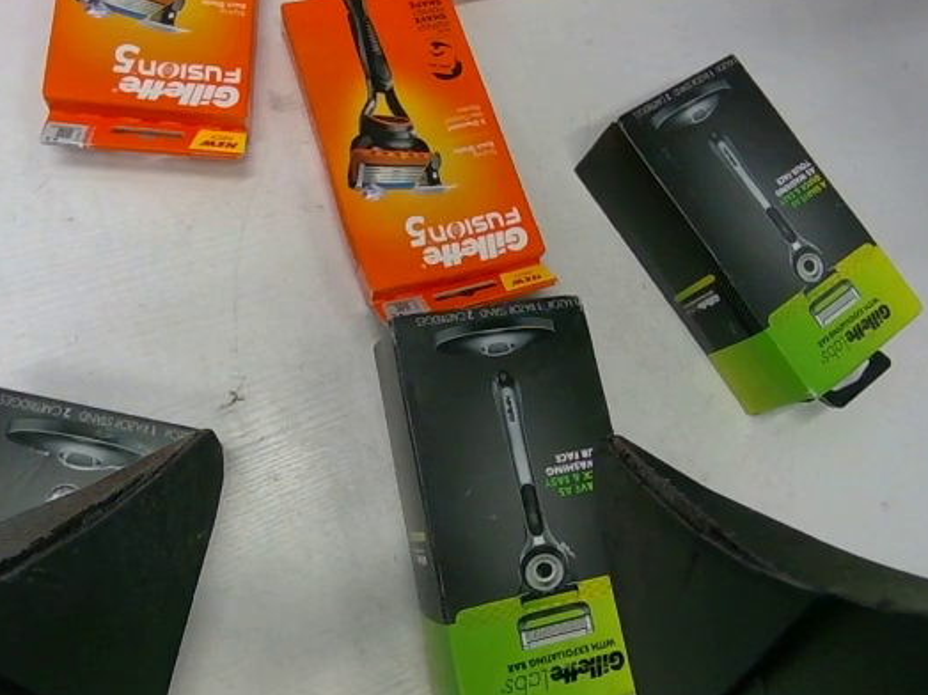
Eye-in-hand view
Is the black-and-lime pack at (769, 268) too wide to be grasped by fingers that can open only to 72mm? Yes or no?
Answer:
Yes
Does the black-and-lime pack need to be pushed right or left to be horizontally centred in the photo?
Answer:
left
